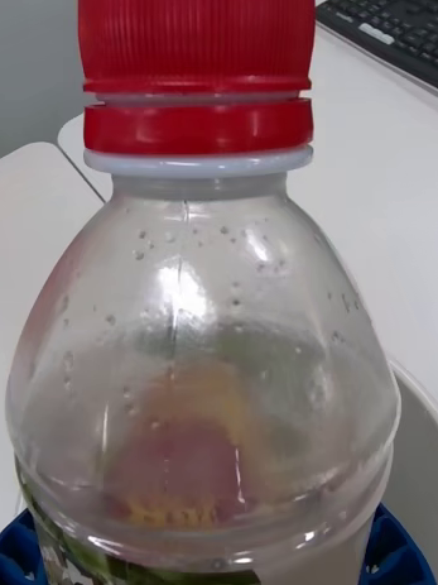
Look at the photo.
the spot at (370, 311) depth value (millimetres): 514
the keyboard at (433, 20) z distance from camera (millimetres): 732
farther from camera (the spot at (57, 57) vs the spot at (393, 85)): spot at (57, 57)
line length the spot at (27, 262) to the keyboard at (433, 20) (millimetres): 646
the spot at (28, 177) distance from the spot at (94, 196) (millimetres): 104
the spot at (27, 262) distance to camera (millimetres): 588
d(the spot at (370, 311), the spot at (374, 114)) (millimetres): 295
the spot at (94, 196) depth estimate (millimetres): 639
